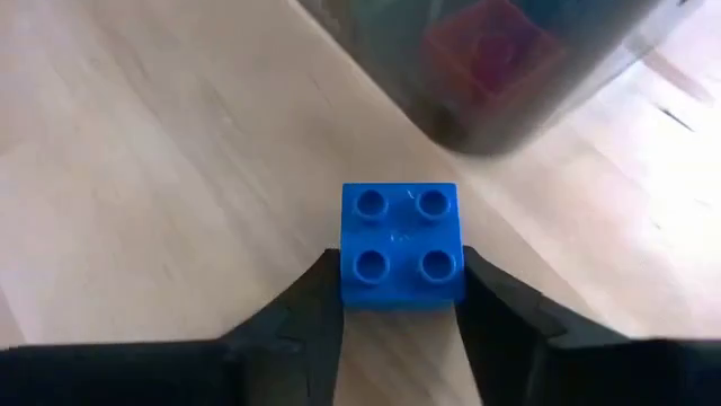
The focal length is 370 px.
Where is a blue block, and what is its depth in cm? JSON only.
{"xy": [401, 246], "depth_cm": 9.3}
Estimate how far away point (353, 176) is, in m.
0.118
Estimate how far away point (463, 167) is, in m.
0.120
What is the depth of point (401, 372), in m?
0.099
